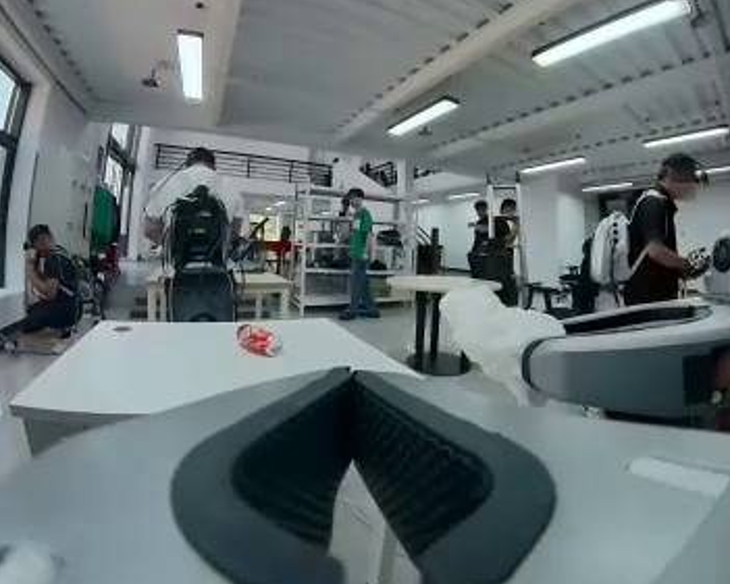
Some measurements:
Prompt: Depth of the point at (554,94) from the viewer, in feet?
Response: about 9.8 feet

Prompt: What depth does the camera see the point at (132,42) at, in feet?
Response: about 6.3 feet

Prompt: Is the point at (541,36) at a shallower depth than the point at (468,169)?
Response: yes

